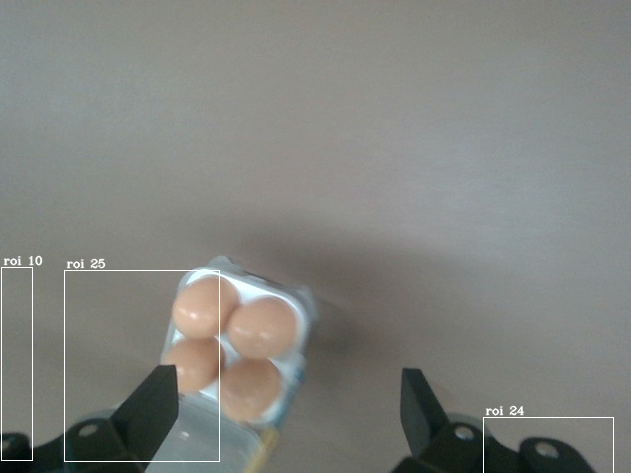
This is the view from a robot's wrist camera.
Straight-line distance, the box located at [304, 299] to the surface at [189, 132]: 6.5 inches.
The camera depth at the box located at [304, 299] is 11.2 inches.
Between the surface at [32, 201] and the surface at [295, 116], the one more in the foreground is the surface at [295, 116].
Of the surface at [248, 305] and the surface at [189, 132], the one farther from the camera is the surface at [189, 132].
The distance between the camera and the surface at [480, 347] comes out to 10.6 inches.
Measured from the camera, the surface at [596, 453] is 10.0 inches away.
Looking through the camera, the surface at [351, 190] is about 11.2 inches away.
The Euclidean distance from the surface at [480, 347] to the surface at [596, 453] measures 3.9 inches.
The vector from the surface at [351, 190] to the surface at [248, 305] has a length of 4.4 inches.
